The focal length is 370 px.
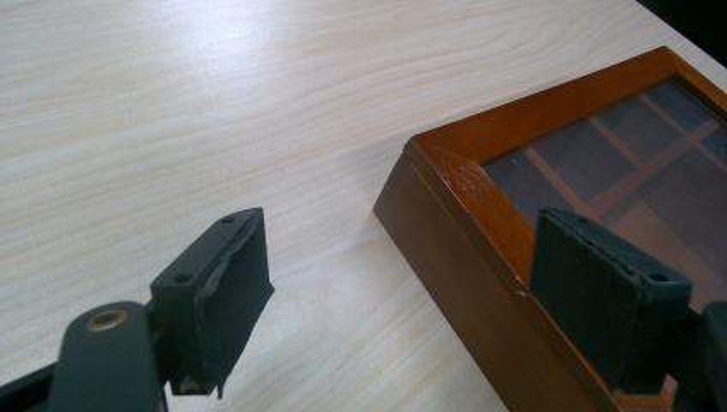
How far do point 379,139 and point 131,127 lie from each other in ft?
0.466

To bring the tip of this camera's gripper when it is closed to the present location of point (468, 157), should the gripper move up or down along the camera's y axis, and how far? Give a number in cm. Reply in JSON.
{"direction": "up", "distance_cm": 3.0}

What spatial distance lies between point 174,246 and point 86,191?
0.051 metres

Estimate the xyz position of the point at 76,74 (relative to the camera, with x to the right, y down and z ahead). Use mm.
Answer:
(-162, -74, 208)

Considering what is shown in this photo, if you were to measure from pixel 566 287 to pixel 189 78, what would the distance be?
9.10 inches

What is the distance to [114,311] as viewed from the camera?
6.2cm

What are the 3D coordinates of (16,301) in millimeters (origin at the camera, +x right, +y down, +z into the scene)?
(-138, 38, 147)

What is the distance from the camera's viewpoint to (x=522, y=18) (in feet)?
1.250

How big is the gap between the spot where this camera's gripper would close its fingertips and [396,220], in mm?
80

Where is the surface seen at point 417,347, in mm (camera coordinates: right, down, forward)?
(26, 67, 176)

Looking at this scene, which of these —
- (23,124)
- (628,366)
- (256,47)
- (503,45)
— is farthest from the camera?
(503,45)

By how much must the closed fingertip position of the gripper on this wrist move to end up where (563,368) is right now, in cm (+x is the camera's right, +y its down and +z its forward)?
(5.6, 4.6, 0.9)

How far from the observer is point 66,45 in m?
0.217

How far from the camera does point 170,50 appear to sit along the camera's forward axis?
23.5 centimetres

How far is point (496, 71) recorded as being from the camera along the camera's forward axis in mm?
317

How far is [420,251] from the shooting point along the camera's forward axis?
18.6 cm

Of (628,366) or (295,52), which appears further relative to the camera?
(295,52)

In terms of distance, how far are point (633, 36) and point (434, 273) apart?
0.437m

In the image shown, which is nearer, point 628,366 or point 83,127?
point 628,366

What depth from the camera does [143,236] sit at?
0.564ft

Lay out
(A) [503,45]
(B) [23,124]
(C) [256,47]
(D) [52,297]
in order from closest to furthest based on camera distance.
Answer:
1. (D) [52,297]
2. (B) [23,124]
3. (C) [256,47]
4. (A) [503,45]

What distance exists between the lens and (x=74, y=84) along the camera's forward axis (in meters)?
0.204

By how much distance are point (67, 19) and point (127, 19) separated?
0.105 feet

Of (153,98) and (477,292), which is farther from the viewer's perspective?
(153,98)

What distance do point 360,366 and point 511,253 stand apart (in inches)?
3.23

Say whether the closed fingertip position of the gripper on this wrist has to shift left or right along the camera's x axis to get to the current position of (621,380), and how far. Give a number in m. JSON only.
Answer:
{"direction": "right", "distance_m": 0.038}

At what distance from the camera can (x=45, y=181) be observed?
174 mm
